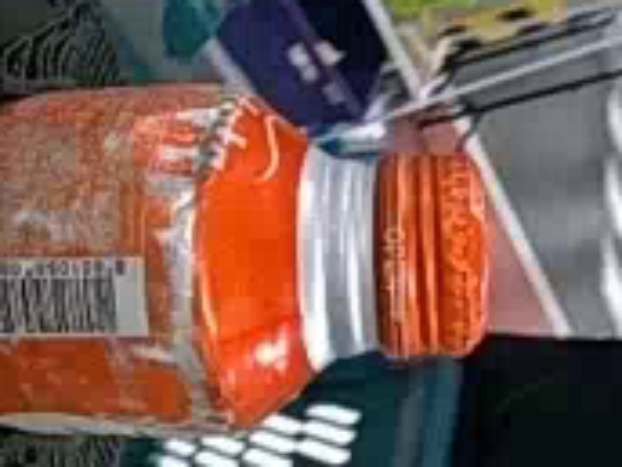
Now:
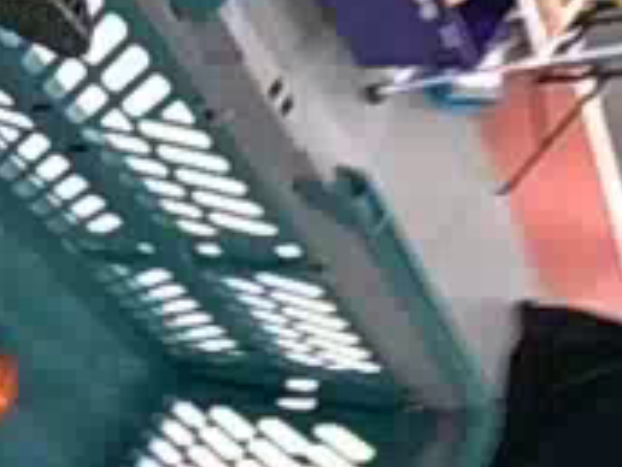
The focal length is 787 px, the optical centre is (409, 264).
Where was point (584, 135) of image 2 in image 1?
[470, 171]
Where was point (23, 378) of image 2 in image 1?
hidden
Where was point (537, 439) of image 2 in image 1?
[484, 464]
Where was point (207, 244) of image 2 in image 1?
hidden
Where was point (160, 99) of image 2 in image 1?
hidden
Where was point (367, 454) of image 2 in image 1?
[354, 417]
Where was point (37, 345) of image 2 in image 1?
hidden
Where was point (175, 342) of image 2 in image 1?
hidden
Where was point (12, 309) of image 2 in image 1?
hidden
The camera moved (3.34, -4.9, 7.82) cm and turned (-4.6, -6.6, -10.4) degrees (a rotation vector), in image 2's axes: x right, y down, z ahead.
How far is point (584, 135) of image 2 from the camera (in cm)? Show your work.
Same point in image 1: (470, 171)
Lens distortion: small
With the camera's turn undone = (470, 171) rotated by (4.6, 6.6, 10.4) degrees = (586, 126)
Shift in y = 126 - 135 = -9 px, too small to triangulate
Depth ~ 397.4 cm
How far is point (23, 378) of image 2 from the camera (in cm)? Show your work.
Same point in image 1: hidden, so can't triangulate
Depth ~ 45.7 cm
